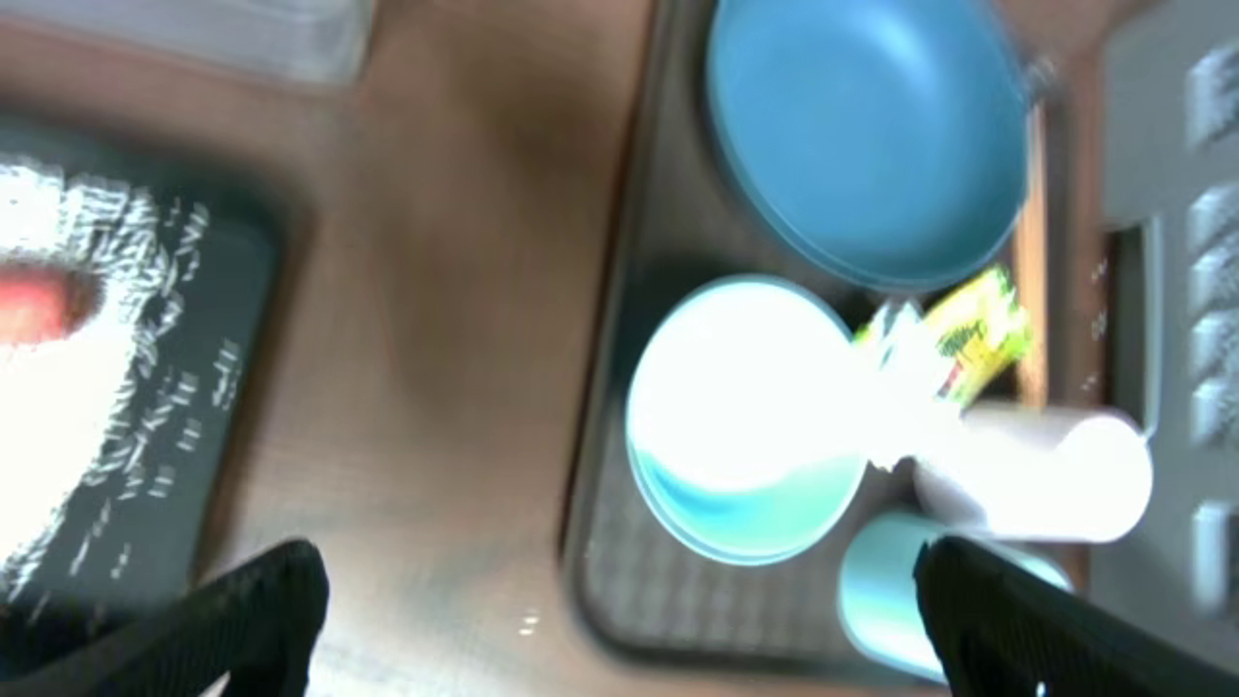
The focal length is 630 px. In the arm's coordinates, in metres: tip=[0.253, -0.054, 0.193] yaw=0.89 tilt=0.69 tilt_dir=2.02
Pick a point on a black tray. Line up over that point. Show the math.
Black tray: pixel (113, 570)
Spot straight below the gripper: (473, 489)
Gap right in the image ≈ -0.133 m
Gap up in the image ≈ -0.029 m
Image right, in the arm's axes = (cos(yaw), sin(yaw)) = (cos(0.89), sin(0.89)) = (0.629, 0.777)
Image up, in the arm's axes = (-sin(yaw), cos(yaw)) = (-0.777, 0.629)
Move = gap right × image right + gap up × image up = -0.133 × (0.629, 0.777) + (-0.029) × (-0.777, 0.629) = (-0.061, -0.122) m
New position = tip + move = (0.253, -0.054) + (-0.061, -0.122) = (0.192, -0.176) m
Length of the move = √((-0.061)² + (-0.122)²) = 0.136 m
Lined up before the move (within 0.02 m)? 0.136 ≥ 0.02, so no
